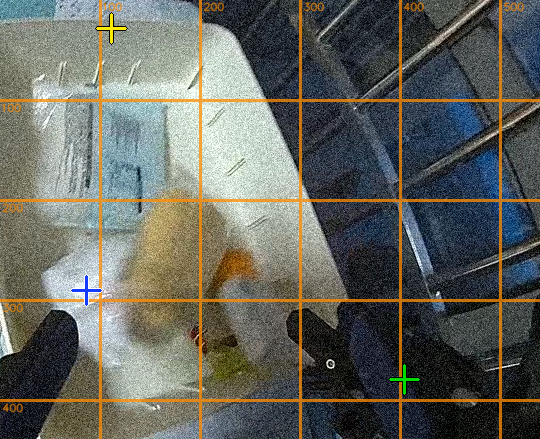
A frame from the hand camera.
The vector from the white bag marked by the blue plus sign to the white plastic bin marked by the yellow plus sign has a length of 8.9 in.
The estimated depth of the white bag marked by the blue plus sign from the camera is 8.6 in.
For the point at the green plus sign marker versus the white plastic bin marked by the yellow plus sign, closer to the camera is the point at the green plus sign marker.
